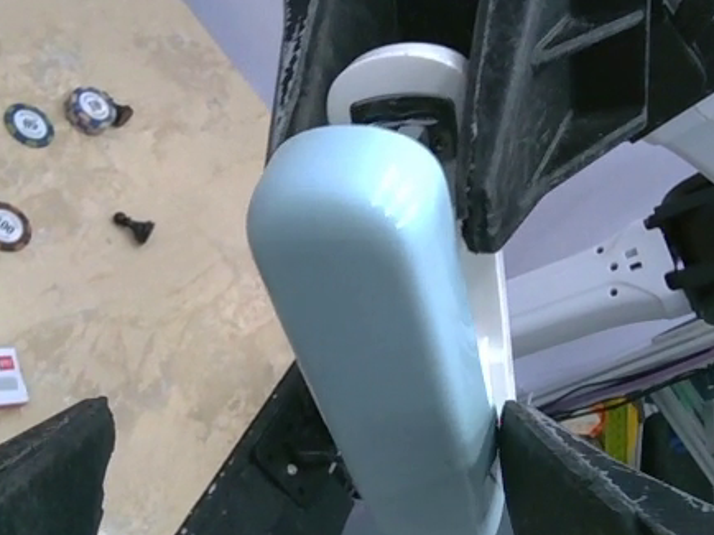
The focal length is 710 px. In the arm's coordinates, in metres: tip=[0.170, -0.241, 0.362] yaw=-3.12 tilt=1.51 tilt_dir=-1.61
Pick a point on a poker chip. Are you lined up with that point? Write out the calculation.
Poker chip: pixel (0, 223)
Going straight down, the gripper lands at: (305, 415)
Offset right in the picture ≈ -0.008 m
Offset up in the picture ≈ 0.282 m
Picture right, in the arm's axes = (cos(yaw), sin(yaw)) = (cos(-3.12), sin(-3.12)) = (-1.000, -0.022)
Picture up, in the arm's axes = (-sin(yaw), cos(yaw)) = (0.022, -1.000)
Move = offset right · picture right + offset up · picture up = -0.008 · (-1.000, -0.022) + 0.282 · (0.022, -1.000) = (0.014, -0.282) m
Target = tip + move = (0.170, -0.241) + (0.014, -0.282) = (0.184, -0.523) m
Distance to move = √(0.014² + (-0.282)²) = 0.282 m
Lined up (within 0.02 m)? 0.282 ≥ 0.02, so no
